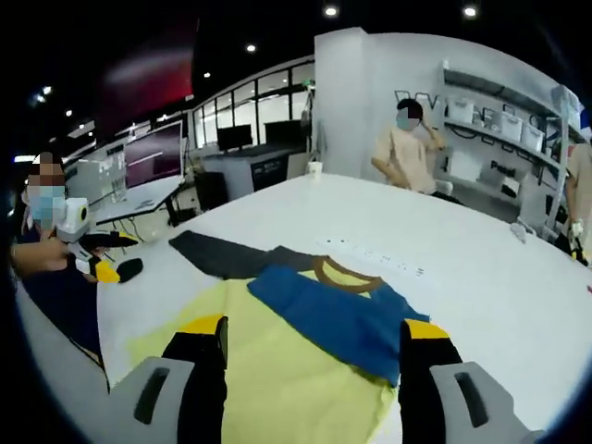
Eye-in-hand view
Which is closer: point column 265, row 136, point column 200, row 189?
[1] point column 200, row 189
[2] point column 265, row 136
[1]
How far into the scene is point column 241, row 146, counting from the camera?
[1] 11.75 m
[2] 1.25 m
[3] 5.56 m
[4] 2.63 m
[4]
Camera-to-point column 166, row 314 range?
[1] 0.39 m
[2] 0.54 m
[3] 0.28 m
[4] 0.76 m
[3]
Checking: how far is point column 327, row 116 from my camera right now?
[1] 3.26 m
[2] 2.31 m
[3] 1.64 m
[2]
What is the depth value of point column 393, row 300?
[1] 0.30 m
[2] 0.43 m
[1]
Quick one: depth of point column 258, row 133?
[1] 2.42 m
[2] 3.95 m
[3] 1.48 m
[4] 6.45 m
[2]
